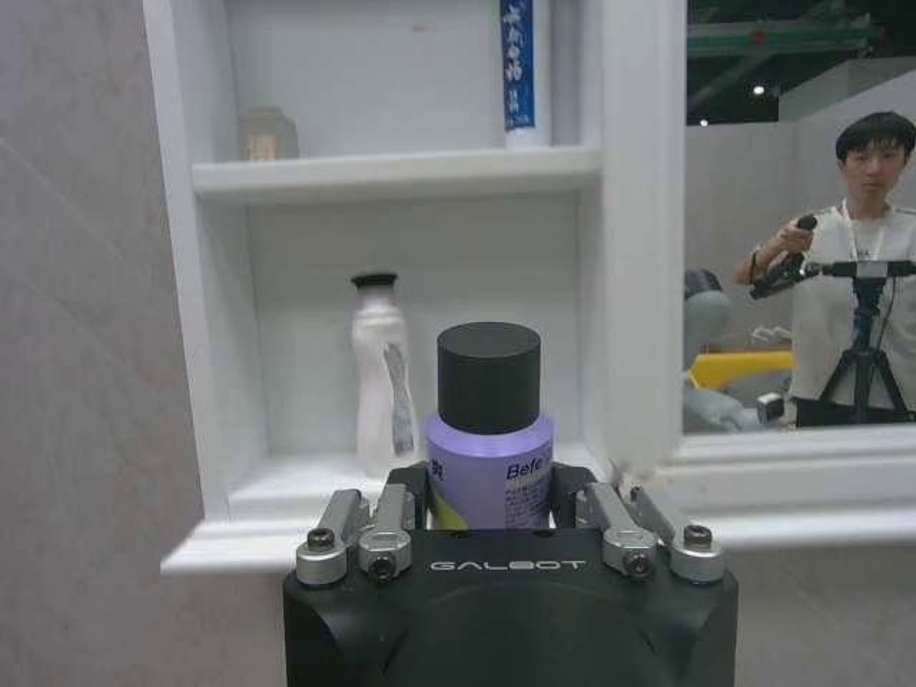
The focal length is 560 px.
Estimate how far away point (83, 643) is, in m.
0.511
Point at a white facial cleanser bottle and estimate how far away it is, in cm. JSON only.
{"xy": [382, 377], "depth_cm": 39.8}
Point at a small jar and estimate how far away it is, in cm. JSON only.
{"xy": [266, 133], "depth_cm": 38.2}
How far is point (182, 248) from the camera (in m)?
0.356
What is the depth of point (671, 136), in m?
0.349
